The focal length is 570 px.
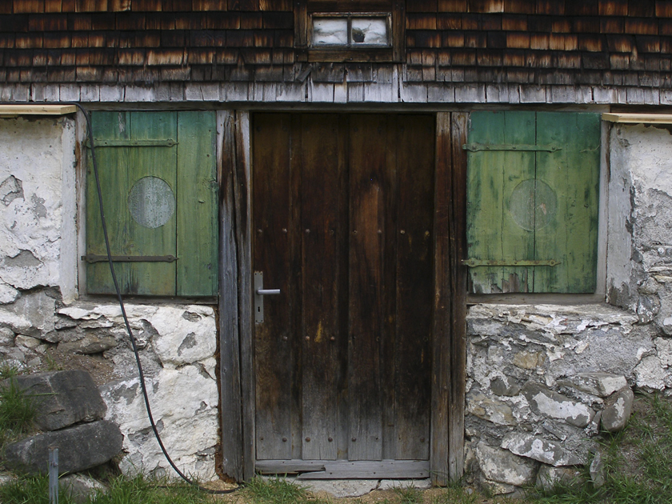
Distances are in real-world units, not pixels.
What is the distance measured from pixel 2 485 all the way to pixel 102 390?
0.62m

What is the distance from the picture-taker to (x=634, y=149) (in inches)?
121

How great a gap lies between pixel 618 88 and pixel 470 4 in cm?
96

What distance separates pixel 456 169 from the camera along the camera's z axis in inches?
128

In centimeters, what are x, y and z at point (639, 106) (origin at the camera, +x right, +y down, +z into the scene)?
(174, -83, 319)

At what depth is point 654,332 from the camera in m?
3.09

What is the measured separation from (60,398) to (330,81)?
2219mm

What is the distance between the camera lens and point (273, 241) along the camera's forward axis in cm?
345

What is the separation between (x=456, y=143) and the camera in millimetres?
3251

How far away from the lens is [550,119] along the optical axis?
3.25 metres

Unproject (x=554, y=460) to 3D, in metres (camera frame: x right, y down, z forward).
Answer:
(1.18, 1.13, 3.04)

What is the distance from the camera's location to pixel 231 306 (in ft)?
10.9

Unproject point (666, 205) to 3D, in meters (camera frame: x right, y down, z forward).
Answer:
(1.83, -0.26, 3.07)

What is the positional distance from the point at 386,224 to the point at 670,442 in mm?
1927

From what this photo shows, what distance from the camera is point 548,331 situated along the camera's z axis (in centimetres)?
311

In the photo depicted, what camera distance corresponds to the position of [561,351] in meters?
3.11

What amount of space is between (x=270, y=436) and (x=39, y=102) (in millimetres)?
2378

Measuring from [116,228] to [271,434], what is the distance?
1550 mm
